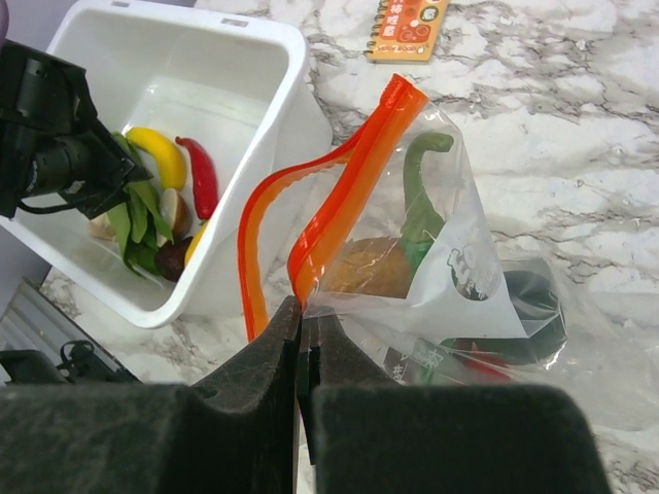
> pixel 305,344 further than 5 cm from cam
yes
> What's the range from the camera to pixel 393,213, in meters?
about 0.151 m
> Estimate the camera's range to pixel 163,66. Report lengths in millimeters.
about 664 mm
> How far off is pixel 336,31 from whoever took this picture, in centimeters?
about 59.0 cm
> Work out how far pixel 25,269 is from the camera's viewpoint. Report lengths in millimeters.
about 725 mm
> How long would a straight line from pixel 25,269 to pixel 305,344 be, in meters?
about 0.796 m
